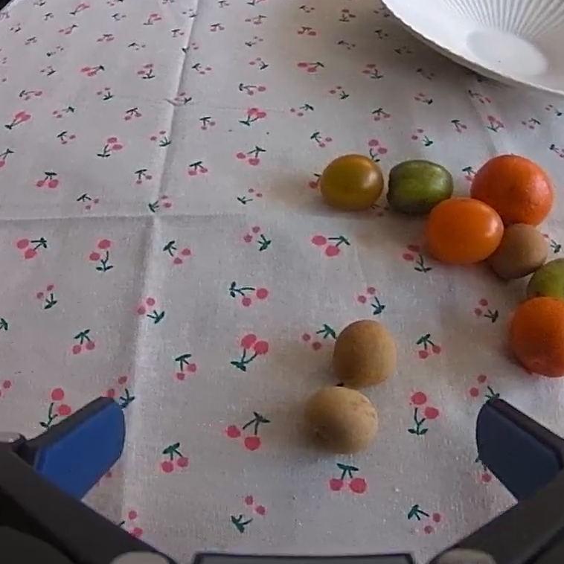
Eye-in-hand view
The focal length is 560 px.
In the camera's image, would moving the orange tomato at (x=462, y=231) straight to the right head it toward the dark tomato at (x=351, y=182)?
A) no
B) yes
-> A
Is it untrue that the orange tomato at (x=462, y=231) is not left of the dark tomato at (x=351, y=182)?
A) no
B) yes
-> A
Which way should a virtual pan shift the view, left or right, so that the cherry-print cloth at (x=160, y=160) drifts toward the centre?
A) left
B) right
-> A
